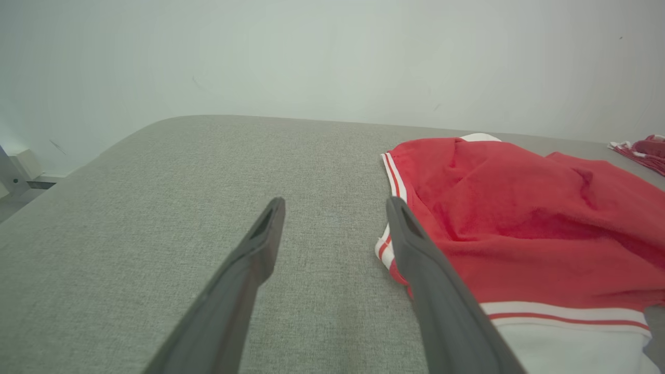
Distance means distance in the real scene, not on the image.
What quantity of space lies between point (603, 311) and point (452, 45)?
0.565 m

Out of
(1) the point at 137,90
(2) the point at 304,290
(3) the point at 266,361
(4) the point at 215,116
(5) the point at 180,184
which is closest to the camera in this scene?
(3) the point at 266,361

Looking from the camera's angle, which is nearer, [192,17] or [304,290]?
[304,290]

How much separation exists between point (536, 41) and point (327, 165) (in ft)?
1.971

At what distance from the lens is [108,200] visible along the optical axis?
0.828ft

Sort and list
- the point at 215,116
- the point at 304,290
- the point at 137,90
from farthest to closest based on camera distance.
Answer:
the point at 137,90, the point at 215,116, the point at 304,290

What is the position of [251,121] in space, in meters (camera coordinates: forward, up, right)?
(0.436, 0.132, -0.139)

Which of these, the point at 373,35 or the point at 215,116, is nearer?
the point at 215,116

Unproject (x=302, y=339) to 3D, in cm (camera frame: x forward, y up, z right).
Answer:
(16.5, -9.4, -1.9)

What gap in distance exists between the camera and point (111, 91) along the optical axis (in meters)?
0.596

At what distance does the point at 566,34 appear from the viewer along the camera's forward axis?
1.721ft

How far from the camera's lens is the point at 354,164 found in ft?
1.041

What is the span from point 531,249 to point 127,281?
1.013 ft

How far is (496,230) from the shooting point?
20.9 cm

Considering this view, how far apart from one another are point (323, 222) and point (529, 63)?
0.658m

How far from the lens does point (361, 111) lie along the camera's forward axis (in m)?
0.627

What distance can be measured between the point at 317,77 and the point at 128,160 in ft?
1.381

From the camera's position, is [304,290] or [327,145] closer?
[304,290]

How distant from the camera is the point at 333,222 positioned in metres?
0.237

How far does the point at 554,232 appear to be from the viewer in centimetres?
19.8

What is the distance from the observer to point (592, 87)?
584 millimetres

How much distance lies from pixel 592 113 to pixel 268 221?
0.906 meters

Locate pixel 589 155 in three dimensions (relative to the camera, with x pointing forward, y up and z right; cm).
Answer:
(41.4, 7.3, 44.8)
